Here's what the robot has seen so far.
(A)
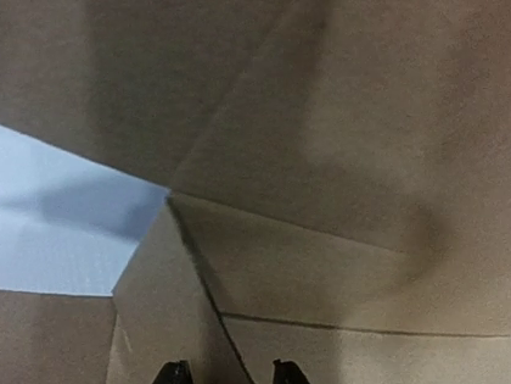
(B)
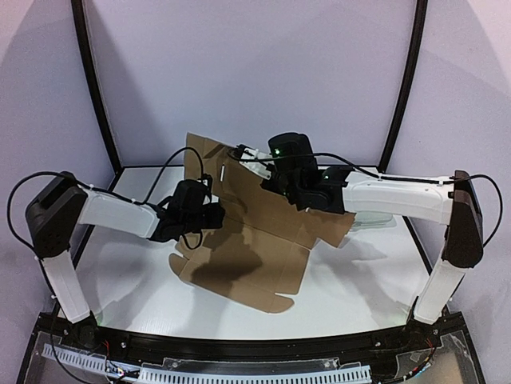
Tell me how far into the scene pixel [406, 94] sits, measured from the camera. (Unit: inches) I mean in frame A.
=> 3.3 inches
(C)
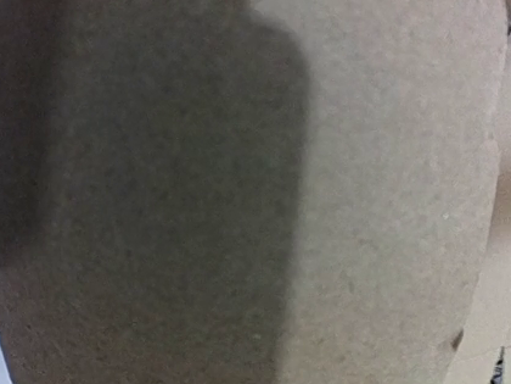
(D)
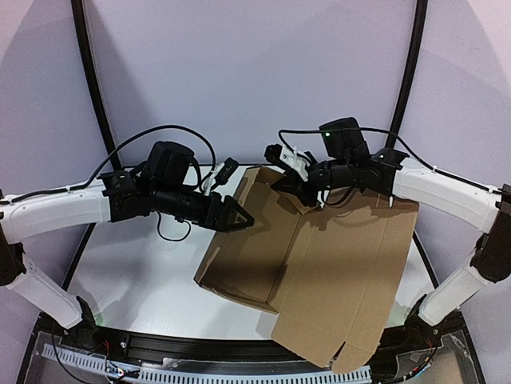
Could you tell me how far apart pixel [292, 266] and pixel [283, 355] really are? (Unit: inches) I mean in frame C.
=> 0.6 inches
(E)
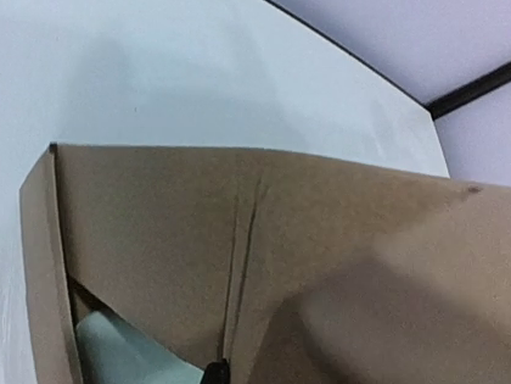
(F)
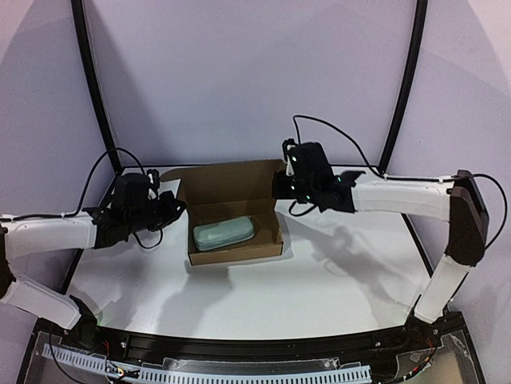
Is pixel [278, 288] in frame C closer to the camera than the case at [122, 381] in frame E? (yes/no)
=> Yes
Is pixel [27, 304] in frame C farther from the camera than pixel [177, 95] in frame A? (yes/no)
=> No
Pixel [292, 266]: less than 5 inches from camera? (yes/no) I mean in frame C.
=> Yes
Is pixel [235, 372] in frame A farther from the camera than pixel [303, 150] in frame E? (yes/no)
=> No
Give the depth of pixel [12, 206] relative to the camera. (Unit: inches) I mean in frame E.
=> 8.4 inches
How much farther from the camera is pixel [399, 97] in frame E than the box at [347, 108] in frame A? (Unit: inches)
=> 25.1 inches
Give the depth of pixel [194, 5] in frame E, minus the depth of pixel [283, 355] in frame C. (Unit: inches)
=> 13.2 inches
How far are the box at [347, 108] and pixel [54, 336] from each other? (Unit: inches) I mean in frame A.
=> 5.6 inches
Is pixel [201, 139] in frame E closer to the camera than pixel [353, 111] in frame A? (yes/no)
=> No
